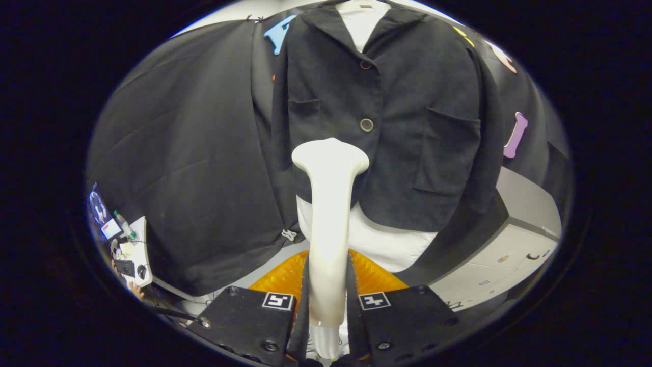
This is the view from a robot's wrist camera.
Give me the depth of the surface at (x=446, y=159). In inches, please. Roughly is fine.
7 in
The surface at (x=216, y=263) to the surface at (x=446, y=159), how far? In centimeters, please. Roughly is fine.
118 cm
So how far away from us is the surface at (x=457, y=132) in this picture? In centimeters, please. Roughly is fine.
16 cm
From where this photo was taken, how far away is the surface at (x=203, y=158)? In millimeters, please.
596 mm
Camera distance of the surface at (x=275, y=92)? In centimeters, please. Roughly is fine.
31 cm
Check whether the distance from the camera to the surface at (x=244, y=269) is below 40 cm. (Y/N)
N
